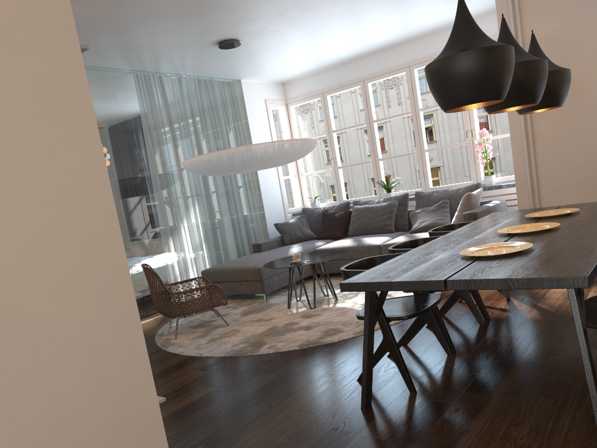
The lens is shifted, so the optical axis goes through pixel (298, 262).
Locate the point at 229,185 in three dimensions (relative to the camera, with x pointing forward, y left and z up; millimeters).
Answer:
(6933, 921, 1035)

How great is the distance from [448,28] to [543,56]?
320 cm

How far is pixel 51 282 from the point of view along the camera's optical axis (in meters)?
0.85

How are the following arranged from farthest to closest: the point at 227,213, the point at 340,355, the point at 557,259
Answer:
the point at 227,213
the point at 340,355
the point at 557,259

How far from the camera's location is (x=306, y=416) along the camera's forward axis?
269 centimetres

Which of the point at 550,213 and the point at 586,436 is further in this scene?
the point at 550,213

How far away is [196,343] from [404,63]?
458 cm

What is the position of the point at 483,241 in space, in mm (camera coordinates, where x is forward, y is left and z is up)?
(3027, -1087, 123)

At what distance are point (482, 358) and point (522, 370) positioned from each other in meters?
0.29

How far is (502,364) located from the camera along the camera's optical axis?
2.92 m

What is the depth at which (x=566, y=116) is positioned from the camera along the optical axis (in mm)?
4920

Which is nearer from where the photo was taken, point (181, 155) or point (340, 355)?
point (340, 355)

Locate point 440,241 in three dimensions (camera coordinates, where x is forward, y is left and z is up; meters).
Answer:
(3.35, -0.92, 0.14)

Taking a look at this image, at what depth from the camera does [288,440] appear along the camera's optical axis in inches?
97.1

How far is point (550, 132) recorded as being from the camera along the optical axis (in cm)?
503

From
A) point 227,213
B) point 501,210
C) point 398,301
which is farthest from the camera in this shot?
point 227,213

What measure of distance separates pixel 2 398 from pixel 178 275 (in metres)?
5.49

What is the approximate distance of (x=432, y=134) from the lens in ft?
200

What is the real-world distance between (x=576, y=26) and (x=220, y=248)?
4.55 m

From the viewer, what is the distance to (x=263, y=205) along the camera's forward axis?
745cm

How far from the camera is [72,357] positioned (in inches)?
34.2

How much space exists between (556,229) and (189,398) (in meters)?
2.44

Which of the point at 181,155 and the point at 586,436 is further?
the point at 181,155
